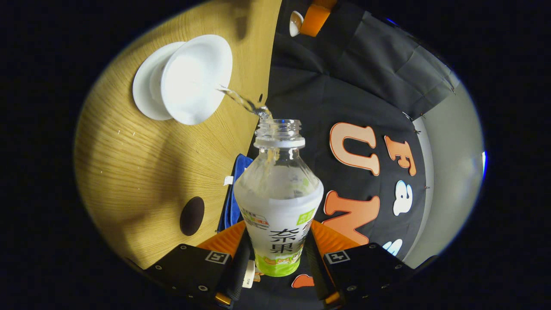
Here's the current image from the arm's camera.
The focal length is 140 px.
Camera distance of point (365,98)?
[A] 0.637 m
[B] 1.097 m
A

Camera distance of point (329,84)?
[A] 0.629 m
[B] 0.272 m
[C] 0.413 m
A

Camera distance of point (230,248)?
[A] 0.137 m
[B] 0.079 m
B

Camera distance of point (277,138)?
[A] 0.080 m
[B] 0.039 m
A

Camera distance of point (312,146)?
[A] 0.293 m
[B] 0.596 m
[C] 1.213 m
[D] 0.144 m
B

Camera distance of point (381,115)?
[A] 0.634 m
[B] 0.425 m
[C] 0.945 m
A

